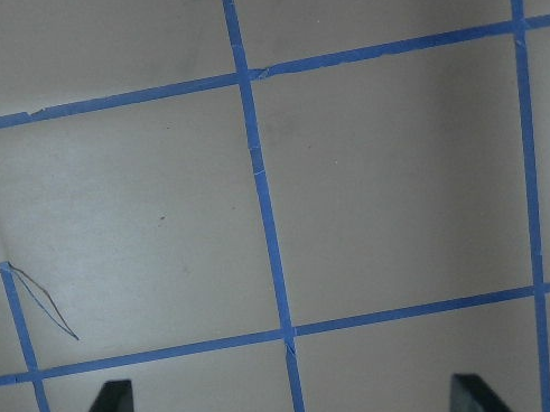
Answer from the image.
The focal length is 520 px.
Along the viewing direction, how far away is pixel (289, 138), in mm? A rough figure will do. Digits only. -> 459
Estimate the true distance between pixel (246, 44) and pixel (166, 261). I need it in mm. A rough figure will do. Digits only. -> 208
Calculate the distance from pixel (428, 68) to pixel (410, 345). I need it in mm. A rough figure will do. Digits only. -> 258
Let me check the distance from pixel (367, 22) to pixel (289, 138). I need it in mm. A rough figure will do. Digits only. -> 118
